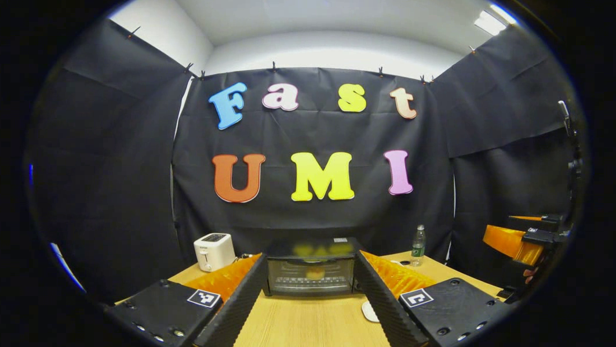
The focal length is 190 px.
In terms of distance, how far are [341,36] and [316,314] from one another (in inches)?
82.57

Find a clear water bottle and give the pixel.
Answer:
(418,245)

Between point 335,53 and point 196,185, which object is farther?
point 335,53

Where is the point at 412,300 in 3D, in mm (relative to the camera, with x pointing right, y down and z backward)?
(51, 72, -59)

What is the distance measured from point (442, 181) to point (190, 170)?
1451mm

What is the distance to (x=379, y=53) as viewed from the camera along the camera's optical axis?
1.177 meters

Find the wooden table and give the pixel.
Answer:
(305, 333)

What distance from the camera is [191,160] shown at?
892mm

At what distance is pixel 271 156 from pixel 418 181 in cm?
85.5

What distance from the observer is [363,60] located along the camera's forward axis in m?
1.161

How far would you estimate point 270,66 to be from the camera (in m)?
1.139

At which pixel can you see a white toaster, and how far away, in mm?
(214, 251), 561 mm

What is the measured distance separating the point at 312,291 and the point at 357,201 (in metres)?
0.577

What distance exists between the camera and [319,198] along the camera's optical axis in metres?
0.918

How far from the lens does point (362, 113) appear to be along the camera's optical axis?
1032 millimetres

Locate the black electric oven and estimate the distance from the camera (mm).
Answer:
[308, 278], 469 mm

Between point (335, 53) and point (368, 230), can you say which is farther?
point (335, 53)

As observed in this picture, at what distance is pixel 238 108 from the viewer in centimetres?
99.1

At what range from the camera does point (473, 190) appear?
0.777 m

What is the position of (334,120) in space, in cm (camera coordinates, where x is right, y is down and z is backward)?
(14.8, -34.7, -101.8)
